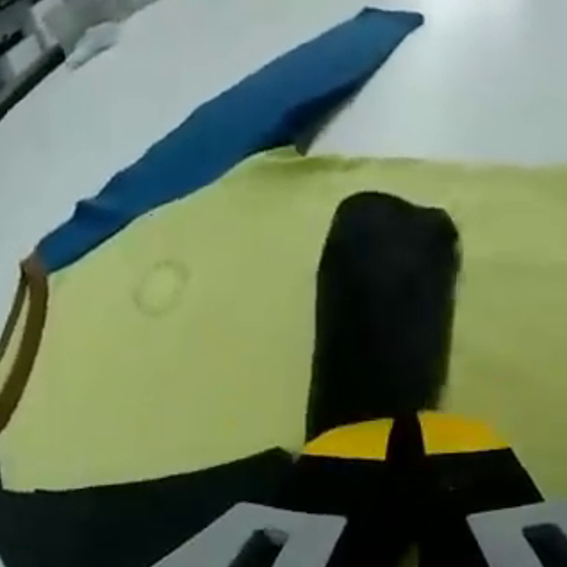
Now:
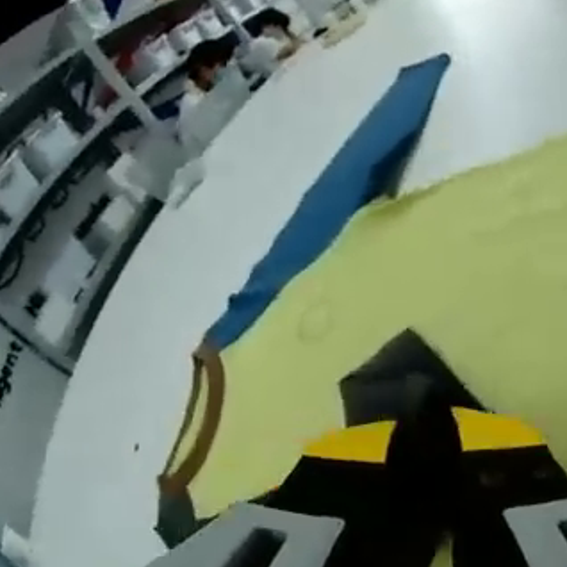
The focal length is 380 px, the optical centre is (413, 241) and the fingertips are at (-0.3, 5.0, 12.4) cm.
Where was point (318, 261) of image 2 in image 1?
[188, 198]
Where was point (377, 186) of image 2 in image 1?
[287, 133]
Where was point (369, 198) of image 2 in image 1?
[274, 144]
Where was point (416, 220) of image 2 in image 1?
[320, 193]
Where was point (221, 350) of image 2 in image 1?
[51, 272]
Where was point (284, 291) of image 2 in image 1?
[138, 221]
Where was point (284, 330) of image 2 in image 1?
[125, 275]
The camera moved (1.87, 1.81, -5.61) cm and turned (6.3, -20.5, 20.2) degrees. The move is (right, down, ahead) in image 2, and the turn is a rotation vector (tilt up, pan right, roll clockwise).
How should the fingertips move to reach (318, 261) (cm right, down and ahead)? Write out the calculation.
Same point in image 1: (188, 198)
Lens distortion: too large to triangulate
Depth ≈ 28.8 cm
Right of the camera ≈ -7.4 cm
Down from the camera ≈ 1.6 cm
From the fingertips = (right, down, depth) − fingertips = (-7.4, 1.6, 28.8) − (-0.3, 5.0, 12.4) = (-7.1, -3.4, 16.4) cm
Between the fingers? no
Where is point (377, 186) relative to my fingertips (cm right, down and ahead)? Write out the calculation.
Same point in image 1: (287, 133)
Lens distortion: too large to triangulate
Depth ≈ 30.2 cm
Right of the camera = (x − centre x) × depth / focal length = (377 − 413) × 30.2 / 380 = -2.9 cm
Down from the camera = (y − centre y) × depth / focal length = (186 − 241) × 30.2 / 380 = -4.4 cm
From the fingertips = (right, down, depth) − fingertips = (-2.9, -4.4, 30.2) − (-0.3, 5.0, 12.4) = (-2.6, -9.4, 17.8) cm
Between the fingers? no
